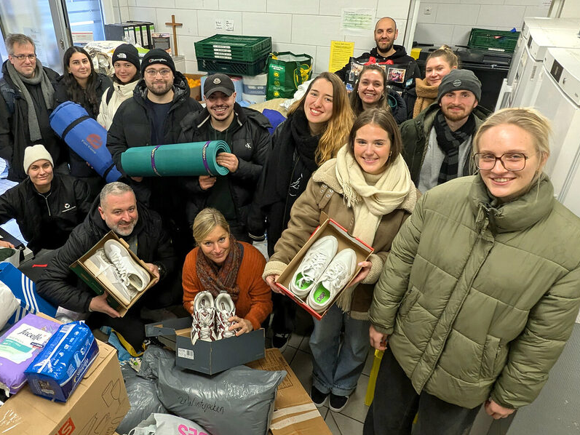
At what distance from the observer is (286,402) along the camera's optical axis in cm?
189

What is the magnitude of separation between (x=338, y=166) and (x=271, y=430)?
1191 millimetres

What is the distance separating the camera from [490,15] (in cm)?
554

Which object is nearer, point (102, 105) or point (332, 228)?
point (332, 228)

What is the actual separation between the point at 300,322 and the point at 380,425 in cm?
80

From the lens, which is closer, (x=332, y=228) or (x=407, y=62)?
(x=332, y=228)

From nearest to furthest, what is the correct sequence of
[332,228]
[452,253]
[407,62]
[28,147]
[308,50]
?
[452,253]
[332,228]
[28,147]
[407,62]
[308,50]

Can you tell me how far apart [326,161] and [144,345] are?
1.32m

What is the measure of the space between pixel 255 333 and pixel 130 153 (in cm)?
116

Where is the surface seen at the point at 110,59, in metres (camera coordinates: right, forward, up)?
(-1.77, 3.85, 1.56)

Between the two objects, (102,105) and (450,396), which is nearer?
(450,396)

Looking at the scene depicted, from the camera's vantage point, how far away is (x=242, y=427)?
168cm

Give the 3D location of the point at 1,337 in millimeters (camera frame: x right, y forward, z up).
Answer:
(-900, 1193, -376)

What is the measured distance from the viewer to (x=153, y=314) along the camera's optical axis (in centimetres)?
224

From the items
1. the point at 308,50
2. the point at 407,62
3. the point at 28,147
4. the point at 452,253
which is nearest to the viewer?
the point at 452,253

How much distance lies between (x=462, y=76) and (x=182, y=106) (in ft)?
5.03

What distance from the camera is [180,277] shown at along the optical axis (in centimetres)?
232

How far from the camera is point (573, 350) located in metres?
1.46

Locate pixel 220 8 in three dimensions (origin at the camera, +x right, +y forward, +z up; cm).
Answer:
(-80, 451, 236)

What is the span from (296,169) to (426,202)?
768 millimetres

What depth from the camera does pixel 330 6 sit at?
424 centimetres

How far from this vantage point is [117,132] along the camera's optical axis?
2.36 meters

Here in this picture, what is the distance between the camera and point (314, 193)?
5.69 ft
